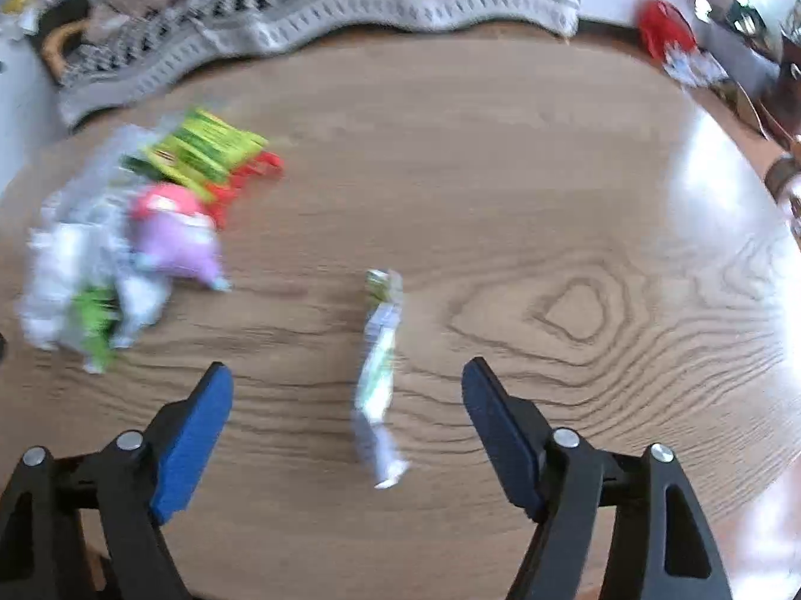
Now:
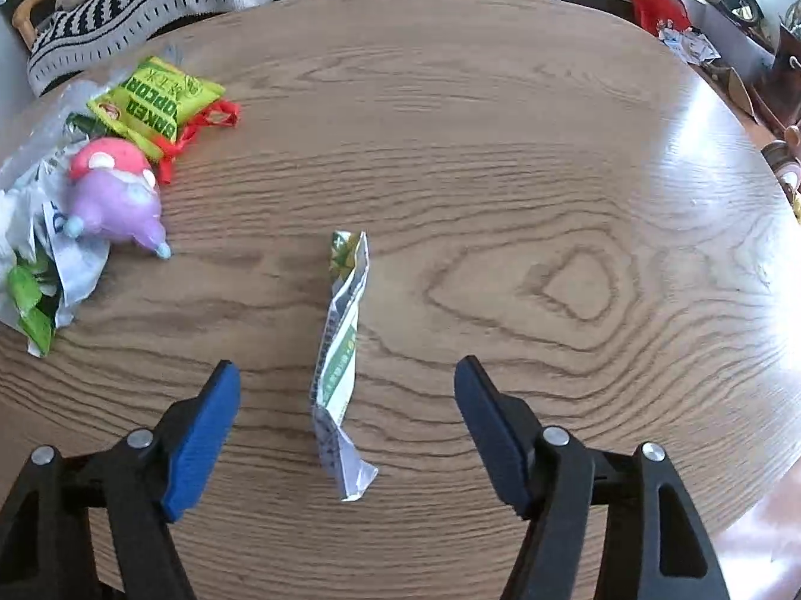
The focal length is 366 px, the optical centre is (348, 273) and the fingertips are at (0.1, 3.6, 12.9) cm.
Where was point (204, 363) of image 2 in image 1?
[255, 380]
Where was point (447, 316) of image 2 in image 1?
[464, 339]
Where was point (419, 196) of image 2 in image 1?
[441, 239]
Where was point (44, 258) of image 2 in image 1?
[108, 287]
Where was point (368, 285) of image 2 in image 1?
[399, 315]
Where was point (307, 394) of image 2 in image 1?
[347, 404]
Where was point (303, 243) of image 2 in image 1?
[342, 280]
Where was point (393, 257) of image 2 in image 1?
[419, 292]
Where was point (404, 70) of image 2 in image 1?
[426, 122]
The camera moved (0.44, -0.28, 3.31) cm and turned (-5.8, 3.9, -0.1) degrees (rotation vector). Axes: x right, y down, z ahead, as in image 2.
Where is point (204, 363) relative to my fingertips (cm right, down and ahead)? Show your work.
Match in image 1: (255, 380)
Lens distortion: too large to triangulate
Depth: about 15.1 cm
Right of the camera: about -6.4 cm
Down from the camera: about 4.0 cm
From the fingertips = (right, down, depth) - fingertips = (-6.4, 4.0, 15.1) - (0.1, 3.6, 12.9) = (-6.5, 0.4, 2.2) cm
Between the fingers? no
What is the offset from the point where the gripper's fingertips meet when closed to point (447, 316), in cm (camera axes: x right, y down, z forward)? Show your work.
Match in image 1: (464, 339)
Lens distortion: too large to triangulate
Depth: about 14.7 cm
Right of the camera = (x - centre x) * depth / focal length = (447 - 348) * 14.7 / 366 = 4.0 cm
Down from the camera = (y - centre y) * depth / focal length = (316 - 273) * 14.7 / 366 = 1.7 cm
From the fingertips = (right, down, depth) - fingertips = (4.0, 1.7, 14.7) - (0.1, 3.6, 12.9) = (3.9, -1.9, 1.8) cm
Between the fingers? no
